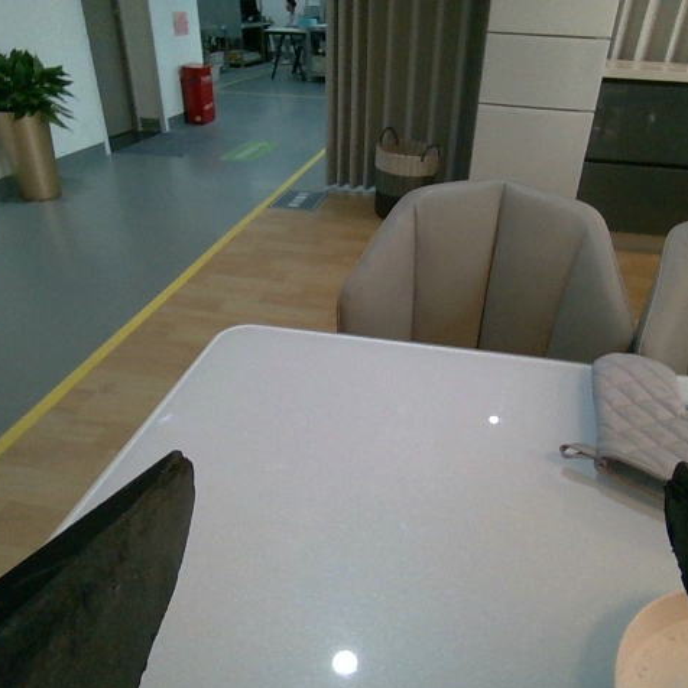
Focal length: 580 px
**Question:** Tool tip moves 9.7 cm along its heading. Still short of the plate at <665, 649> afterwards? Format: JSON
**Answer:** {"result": true}

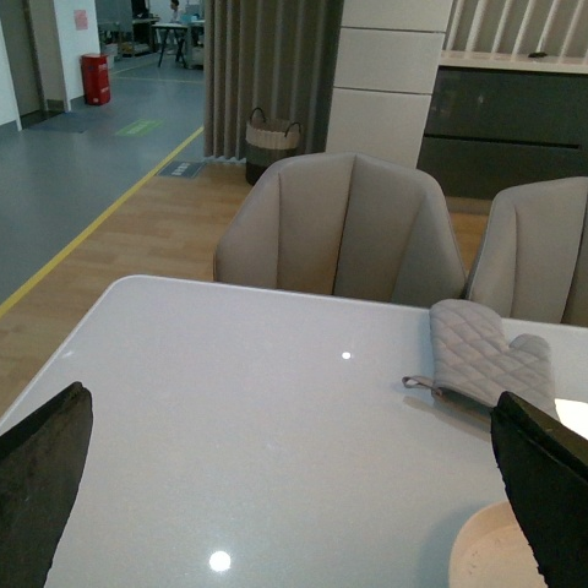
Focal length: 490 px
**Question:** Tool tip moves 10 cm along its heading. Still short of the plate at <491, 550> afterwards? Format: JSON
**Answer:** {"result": true}

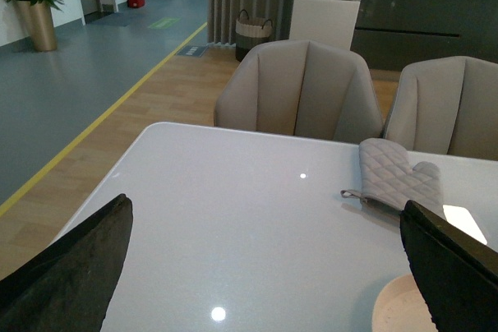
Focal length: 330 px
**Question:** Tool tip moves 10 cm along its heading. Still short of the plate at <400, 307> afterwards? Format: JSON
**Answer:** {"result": true}

